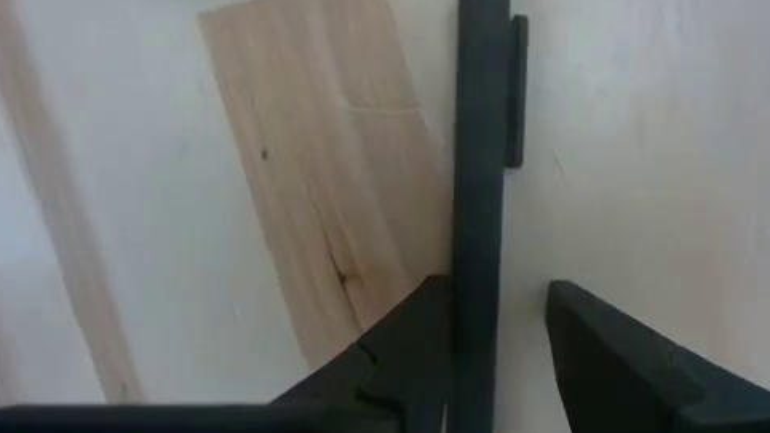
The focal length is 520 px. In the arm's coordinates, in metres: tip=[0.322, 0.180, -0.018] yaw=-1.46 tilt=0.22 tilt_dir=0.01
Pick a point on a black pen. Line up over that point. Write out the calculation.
Black pen: pixel (478, 158)
Spot straight below the gripper: (502, 297)
Error right in the image ≈ -0.006 m
Error up in the image ≈ 0.029 m
Image right, in the arm's axes = (cos(yaw), sin(yaw)) = (cos(-1.46), sin(-1.46)) = (0.111, -0.994)
Image up, in the arm's axes = (-sin(yaw), cos(yaw)) = (0.994, 0.111)
Move = error right × image right + error up × image up = -0.006 × (0.111, -0.994) + 0.029 × (0.994, 0.111) = (0.028, 0.009) m
New position = tip + move = (0.322, 0.180) + (0.028, 0.009) = (0.350, 0.189) m
Length of the move = √(0.028² + 0.009²) = 0.029 m
Lined up before the move (within 0.02 m)? 0.029 ≥ 0.02, so no
